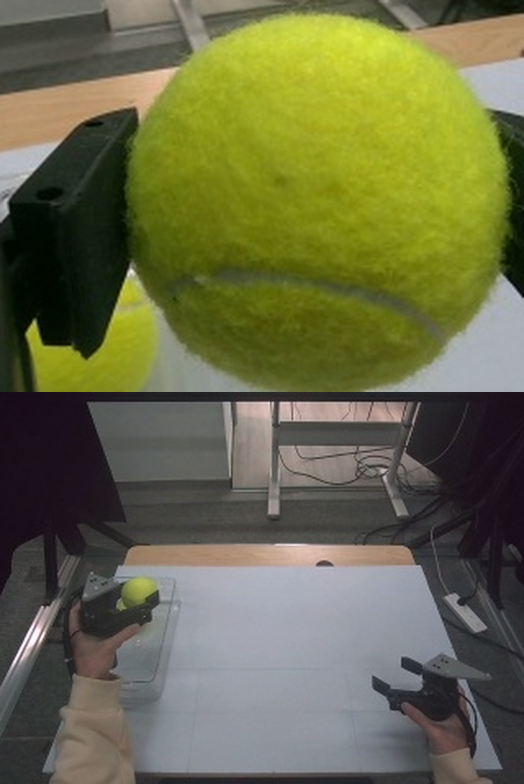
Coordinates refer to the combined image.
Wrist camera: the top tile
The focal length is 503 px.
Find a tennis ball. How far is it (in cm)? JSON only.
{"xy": [317, 197], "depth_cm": 5.9}
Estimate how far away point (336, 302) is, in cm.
6.1
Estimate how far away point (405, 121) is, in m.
0.063
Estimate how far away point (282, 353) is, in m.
0.064
